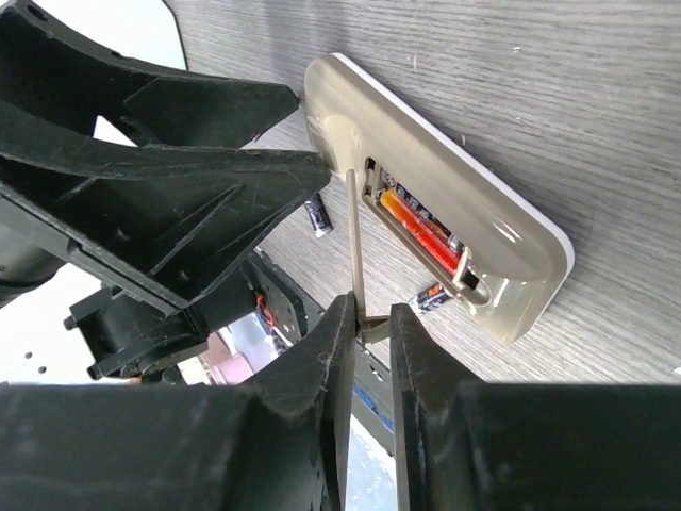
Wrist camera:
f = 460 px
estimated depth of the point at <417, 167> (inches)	6
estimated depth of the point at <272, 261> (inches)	16
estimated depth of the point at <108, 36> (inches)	13
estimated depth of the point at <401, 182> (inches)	6
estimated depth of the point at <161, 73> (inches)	9
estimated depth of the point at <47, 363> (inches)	15
